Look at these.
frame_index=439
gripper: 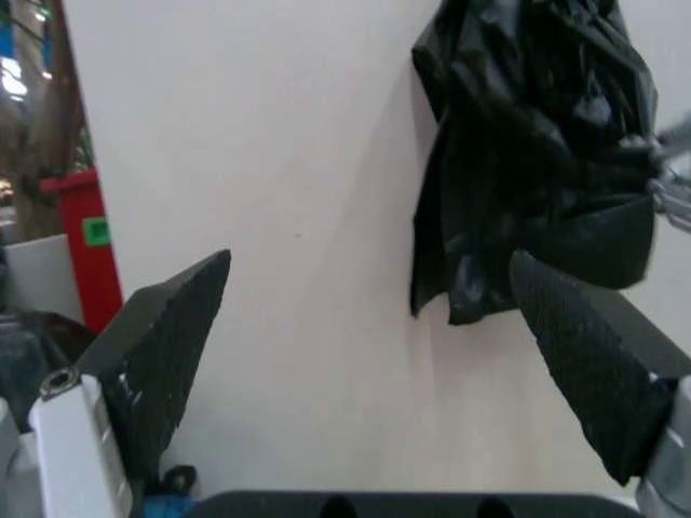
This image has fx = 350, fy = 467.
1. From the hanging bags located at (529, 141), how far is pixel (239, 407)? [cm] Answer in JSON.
{"result_cm": 49.9}
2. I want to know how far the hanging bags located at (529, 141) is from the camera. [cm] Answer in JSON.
{"result_cm": 40.1}
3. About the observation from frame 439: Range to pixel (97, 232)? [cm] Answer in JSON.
{"result_cm": 65.3}
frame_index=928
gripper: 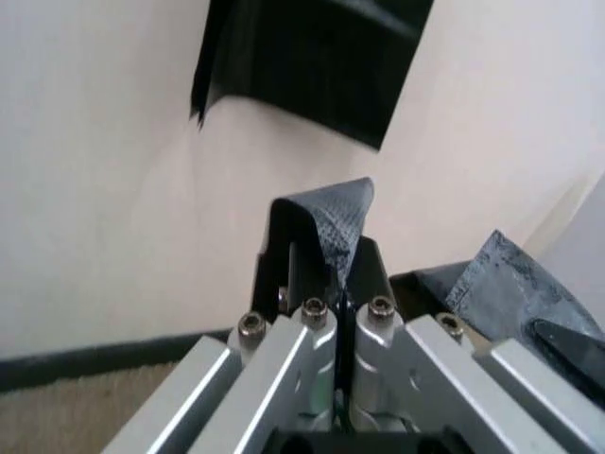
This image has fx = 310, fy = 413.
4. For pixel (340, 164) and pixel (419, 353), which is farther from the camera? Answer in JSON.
{"result": "pixel (340, 164)"}
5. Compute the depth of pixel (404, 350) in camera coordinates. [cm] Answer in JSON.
{"result_cm": 7.8}
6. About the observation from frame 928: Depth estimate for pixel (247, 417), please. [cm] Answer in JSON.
{"result_cm": 6.0}
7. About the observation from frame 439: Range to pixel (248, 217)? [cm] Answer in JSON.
{"result_cm": 49.8}
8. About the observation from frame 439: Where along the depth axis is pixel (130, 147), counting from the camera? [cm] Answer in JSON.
{"result_cm": 46.8}
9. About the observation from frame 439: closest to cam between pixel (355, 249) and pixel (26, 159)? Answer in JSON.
{"result": "pixel (355, 249)"}
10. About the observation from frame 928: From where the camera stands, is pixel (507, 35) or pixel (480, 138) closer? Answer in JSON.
{"result": "pixel (507, 35)"}
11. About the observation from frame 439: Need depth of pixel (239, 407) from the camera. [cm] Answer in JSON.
{"result_cm": 56.1}
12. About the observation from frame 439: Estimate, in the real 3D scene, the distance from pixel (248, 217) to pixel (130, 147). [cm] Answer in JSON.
{"result_cm": 16.9}
